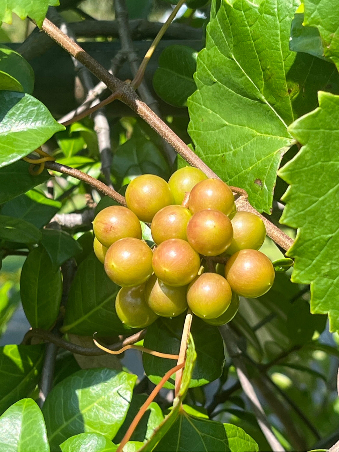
depth from camera for the curled tendril at column 38, row 162
Report lengths in centimeters. Roughly is fine. Number only. -> 33
depth from camera for the muscadine grape at column 249, row 273
Report lengths in centimeters. Roughly is fine. Number only. -> 28
depth from camera for the grape stem at column 155, row 123
Report lengths in centimeters. Roughly is fine. Number only. -> 34
depth from camera for the grape cluster
Report lengths in centimeters. Roughly is fine. Number only. -> 28
depth from camera for the spot at pixel column 179, row 217
Report lengths in centimeters. Roughly is fine. Number only. -> 29
depth from camera for the spot at pixel column 23, row 115
Report lengths in centimeters. Roughly is fine. Number only. -> 31
How far off is the spot at pixel column 76, row 84 from whoever took this picture in centimeters? Roughly is fine. Number only. -> 46
distance from camera to the spot at pixel column 37, row 276 in centimeters? Roughly is fine. Number only. -> 38
